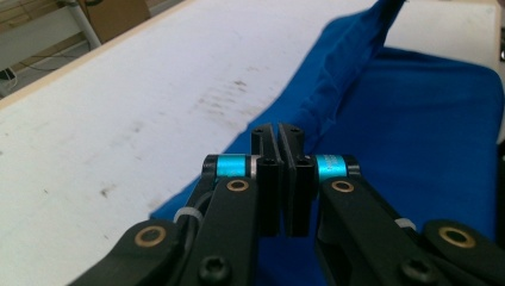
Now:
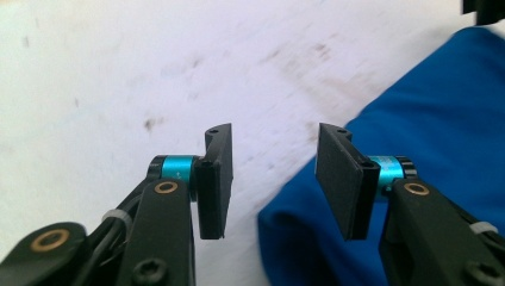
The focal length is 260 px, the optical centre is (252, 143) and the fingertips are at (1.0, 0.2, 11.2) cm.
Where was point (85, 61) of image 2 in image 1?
[48, 154]
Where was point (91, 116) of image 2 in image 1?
[58, 199]
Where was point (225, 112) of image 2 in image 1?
[165, 163]
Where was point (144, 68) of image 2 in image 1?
[97, 146]
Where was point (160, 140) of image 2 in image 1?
[114, 202]
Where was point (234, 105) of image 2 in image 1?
[172, 155]
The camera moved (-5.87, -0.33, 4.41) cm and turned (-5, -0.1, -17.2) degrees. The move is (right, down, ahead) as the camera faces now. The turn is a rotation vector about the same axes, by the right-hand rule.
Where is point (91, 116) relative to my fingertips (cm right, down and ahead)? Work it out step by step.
Match in image 1: (58, 199)
Lens distortion: small
With the camera's turn undone = (58, 199) rotated by (5, 0.1, 17.2) degrees = (55, 117)
Parallax in x = 55 − 91 = -36 px
Pixels from centre = 55 − 252 = -197 px
Depth = (focal length × move right − pixels from centre × move ahead) / parallax = (260 × (-5.87) − (-197) × 4.41) / (-36) = (-1526.2 − (-868.77)) / (-36) = -657.43 / (-36) = 18.3 cm
Right of the camera ≈ -11.5 cm
Down from the camera ≈ -1.9 cm
From the fingertips = (right, down, depth) − fingertips = (-11.5, -1.9, 18.3) − (1.0, 0.2, 11.2) = (-12.5, -2.1, 7.1) cm
Is that point where the fingertips would close? no
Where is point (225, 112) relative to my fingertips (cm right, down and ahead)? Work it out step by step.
Match in image 1: (165, 163)
Lens distortion: small
With the camera's turn undone = (165, 163) rotated by (5, 0.1, 17.2) degrees = (167, 114)
Parallax in x = 167 − 225 = -58 px
Pixels from centre = 167 − 252 = -85 px
Depth = (focal length × move right − pixels from centre × move ahead) / parallax = (260 × (-5.87) − (-85) × 4.41) / (-58) = (-1526.2 − (-374.85)) / (-58) = -1151.35 / (-58) = 19.9 cm
Right of the camera = (x − centre x) × depth / focal length = (225 − 252) × 19.9 / 260 = -2.1 cm
Down from the camera = (y − centre y) × depth / focal length = (112 − 143) × 19.9 / 260 = -2.4 cm
From the fingertips = (right, down, depth) − fingertips = (-2.1, -2.4, 19.9) − (1.0, 0.2, 11.2) = (-3.1, -2.6, 8.7) cm
Is that point where the fingertips would close? no
